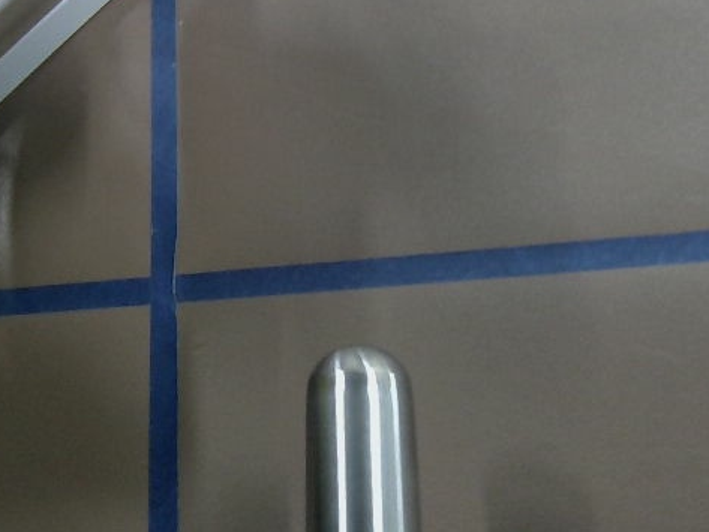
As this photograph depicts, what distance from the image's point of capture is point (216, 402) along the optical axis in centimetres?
22.3

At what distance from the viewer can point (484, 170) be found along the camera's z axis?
9.06 inches

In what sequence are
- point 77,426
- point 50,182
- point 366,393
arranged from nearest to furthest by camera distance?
point 366,393, point 77,426, point 50,182

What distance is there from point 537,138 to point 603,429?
93mm

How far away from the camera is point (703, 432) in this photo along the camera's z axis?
20.5cm

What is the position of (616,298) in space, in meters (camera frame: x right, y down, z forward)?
(0.080, 0.010, 0.217)

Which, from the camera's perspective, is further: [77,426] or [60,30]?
[60,30]

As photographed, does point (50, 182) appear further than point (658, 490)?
Yes

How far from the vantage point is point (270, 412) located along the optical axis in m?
0.220

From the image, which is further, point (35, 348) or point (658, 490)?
point (35, 348)

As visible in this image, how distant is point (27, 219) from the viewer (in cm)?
24.5

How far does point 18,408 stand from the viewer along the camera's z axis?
0.230 m

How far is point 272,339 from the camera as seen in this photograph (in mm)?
225

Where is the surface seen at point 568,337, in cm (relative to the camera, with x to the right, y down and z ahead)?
(6.5, 2.2, 21.5)

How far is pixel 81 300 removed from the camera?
0.773 ft

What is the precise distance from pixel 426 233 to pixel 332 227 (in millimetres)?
31

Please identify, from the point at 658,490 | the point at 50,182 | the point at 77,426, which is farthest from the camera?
the point at 50,182

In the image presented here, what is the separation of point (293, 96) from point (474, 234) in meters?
0.079

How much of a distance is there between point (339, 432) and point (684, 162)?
0.485 feet

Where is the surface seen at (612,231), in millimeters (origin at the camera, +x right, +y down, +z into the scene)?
(80, -11, 221)

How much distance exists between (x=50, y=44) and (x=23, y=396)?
0.129m

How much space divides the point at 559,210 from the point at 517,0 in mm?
76

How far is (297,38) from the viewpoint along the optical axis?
0.249 metres
